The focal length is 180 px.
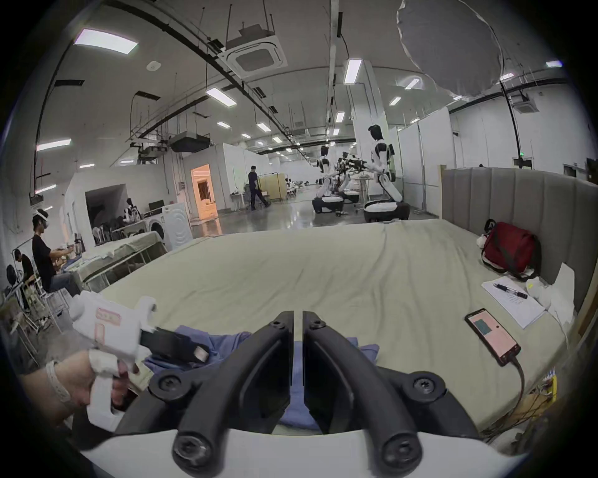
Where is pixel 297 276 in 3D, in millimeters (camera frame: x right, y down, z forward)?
(-6, 124, 582)

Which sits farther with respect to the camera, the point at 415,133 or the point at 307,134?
the point at 307,134

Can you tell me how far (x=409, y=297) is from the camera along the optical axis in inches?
14.99

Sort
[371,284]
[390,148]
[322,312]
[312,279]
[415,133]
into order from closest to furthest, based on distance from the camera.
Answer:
[322,312] → [371,284] → [312,279] → [390,148] → [415,133]

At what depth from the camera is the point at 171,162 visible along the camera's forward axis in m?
5.924

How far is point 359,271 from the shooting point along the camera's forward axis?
55.4 centimetres

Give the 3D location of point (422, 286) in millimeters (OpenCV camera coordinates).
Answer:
(346, 133, 406)

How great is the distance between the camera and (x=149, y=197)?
18.066ft

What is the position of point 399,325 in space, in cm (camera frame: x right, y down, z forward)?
(21.3, 18.3, 30.9)

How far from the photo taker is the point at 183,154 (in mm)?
6447

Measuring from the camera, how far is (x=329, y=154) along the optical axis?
3.684 m

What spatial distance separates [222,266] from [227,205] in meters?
6.931

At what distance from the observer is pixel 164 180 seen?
20.243 ft

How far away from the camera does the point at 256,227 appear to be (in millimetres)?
3759

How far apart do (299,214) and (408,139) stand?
3.104 m

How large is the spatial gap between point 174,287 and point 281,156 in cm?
770.9

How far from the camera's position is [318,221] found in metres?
3.422

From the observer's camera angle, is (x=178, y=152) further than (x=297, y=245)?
Yes

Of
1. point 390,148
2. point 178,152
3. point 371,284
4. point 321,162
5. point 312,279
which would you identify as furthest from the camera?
point 178,152

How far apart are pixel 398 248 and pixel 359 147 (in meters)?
5.681

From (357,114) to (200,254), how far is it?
6269 millimetres

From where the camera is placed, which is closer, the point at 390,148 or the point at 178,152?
the point at 390,148

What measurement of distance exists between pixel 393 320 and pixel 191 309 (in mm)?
548
